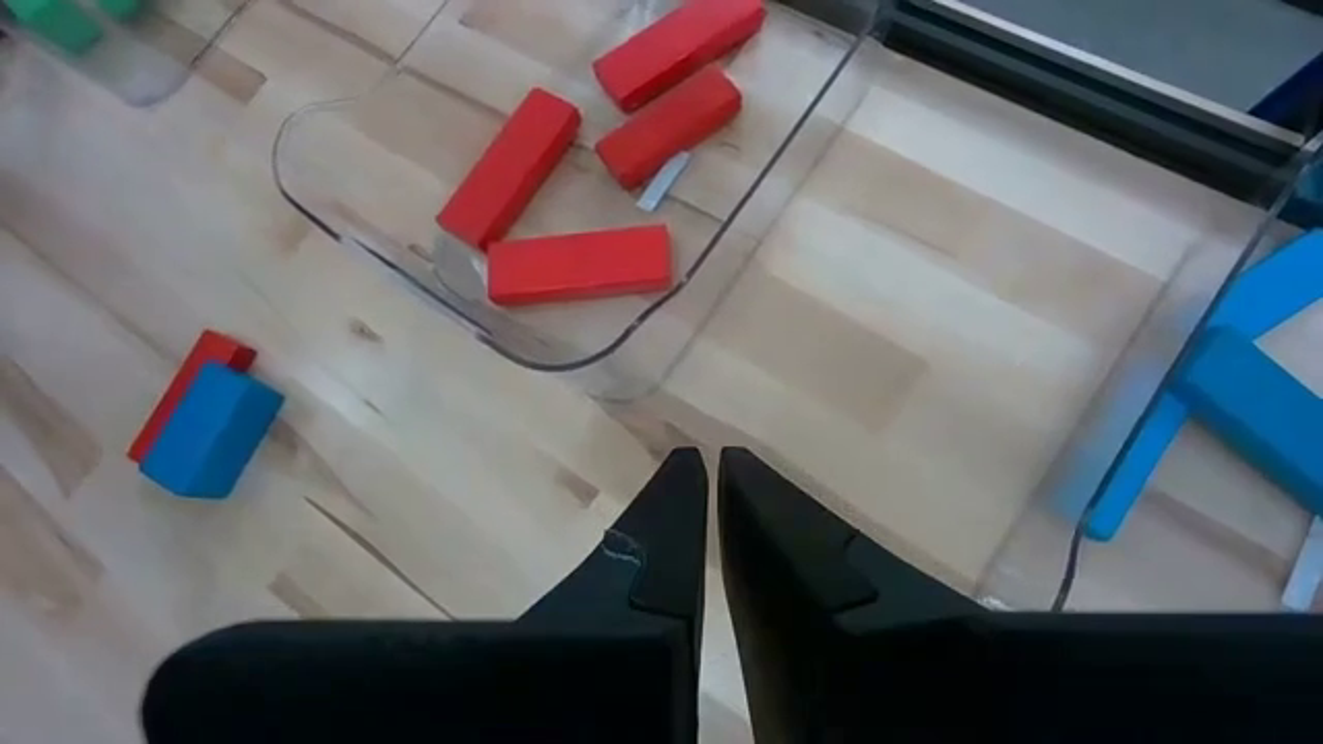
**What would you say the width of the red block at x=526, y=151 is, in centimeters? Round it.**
3 cm

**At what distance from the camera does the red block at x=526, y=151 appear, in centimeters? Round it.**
35 cm

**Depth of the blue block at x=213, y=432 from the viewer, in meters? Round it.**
0.32 m

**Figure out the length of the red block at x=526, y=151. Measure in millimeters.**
91 mm

